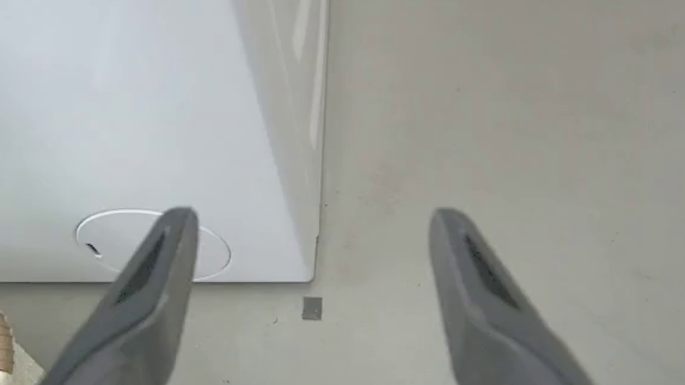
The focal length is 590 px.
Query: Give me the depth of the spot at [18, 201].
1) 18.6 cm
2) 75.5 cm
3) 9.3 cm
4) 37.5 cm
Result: 4
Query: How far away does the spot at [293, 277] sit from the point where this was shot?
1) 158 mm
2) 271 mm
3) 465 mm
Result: 3
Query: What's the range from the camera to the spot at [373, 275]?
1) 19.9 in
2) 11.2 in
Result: 1
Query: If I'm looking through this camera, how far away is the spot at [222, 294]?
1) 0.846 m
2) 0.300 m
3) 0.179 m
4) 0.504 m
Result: 4
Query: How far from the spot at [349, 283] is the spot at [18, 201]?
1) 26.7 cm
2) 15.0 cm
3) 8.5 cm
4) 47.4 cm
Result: 1
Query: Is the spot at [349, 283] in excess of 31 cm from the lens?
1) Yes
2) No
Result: 1
